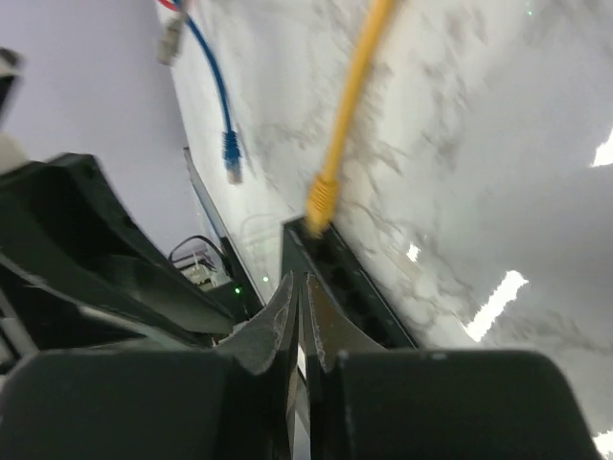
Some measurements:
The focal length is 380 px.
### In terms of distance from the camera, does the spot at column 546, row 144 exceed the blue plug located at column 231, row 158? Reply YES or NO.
NO

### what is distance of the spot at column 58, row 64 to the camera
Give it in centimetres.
50.3 cm

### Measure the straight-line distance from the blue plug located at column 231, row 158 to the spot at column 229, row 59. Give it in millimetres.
78 mm

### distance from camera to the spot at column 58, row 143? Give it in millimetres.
575 mm

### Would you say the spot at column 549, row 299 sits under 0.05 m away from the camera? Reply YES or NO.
NO

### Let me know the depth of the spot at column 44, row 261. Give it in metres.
0.159 m

